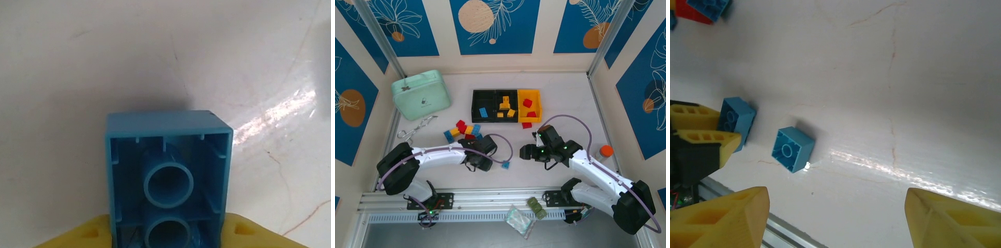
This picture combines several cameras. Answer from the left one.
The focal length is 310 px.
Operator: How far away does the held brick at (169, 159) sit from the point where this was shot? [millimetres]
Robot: 78 millimetres
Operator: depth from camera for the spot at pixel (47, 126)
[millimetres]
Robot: 97 millimetres
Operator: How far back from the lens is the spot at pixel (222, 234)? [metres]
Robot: 0.080 metres
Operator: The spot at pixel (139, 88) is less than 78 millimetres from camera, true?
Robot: no
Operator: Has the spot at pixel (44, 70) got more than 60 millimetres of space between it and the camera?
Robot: yes
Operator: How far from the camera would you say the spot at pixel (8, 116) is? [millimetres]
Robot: 95 millimetres
